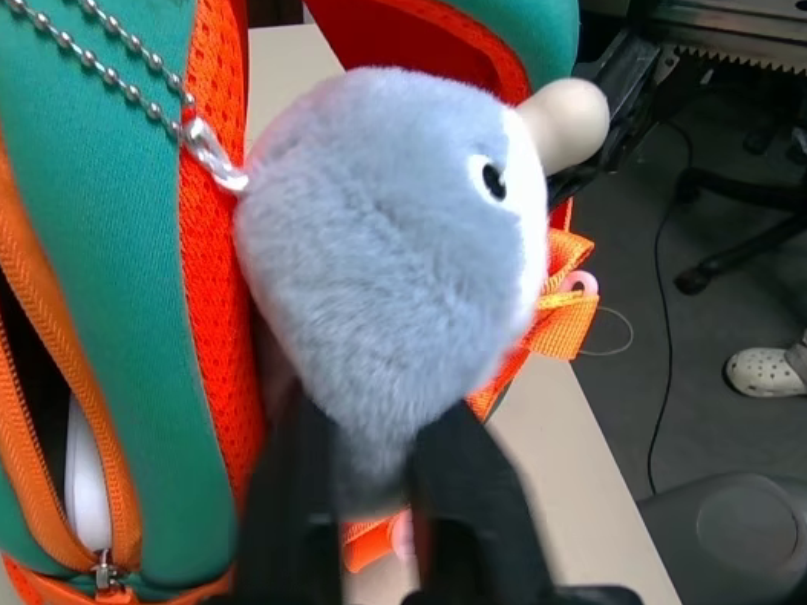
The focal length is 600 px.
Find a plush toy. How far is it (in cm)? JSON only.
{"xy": [388, 244], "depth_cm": 10.0}
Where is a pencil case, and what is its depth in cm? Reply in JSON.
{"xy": [84, 481], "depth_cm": 13.4}
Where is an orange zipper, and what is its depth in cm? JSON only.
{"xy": [19, 366], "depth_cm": 11.9}
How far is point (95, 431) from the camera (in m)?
0.123
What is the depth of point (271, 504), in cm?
8.0
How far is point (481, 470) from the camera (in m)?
0.085
